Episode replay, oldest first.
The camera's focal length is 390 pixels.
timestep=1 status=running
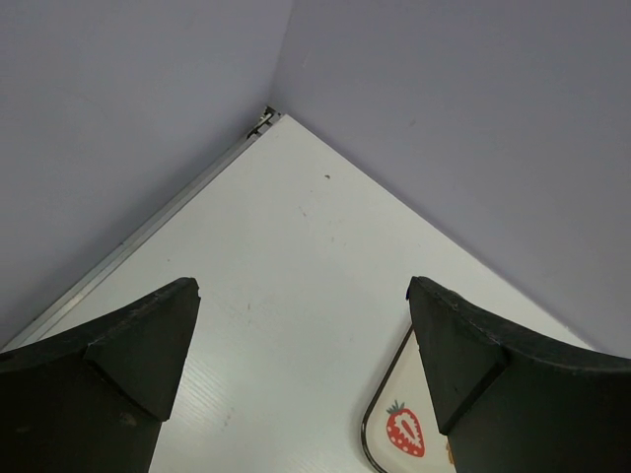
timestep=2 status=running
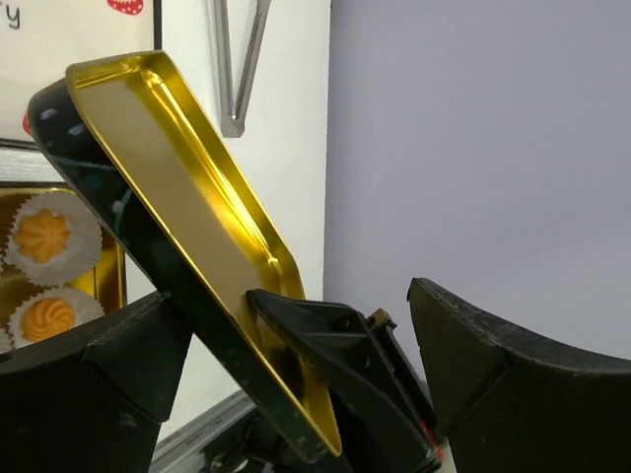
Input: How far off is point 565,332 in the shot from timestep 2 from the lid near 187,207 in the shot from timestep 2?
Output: 696 mm
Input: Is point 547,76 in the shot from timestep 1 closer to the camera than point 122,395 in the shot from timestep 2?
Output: no
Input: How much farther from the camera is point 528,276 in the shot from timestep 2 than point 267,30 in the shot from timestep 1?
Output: 191 mm
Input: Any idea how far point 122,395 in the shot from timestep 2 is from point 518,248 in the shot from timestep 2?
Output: 708 mm
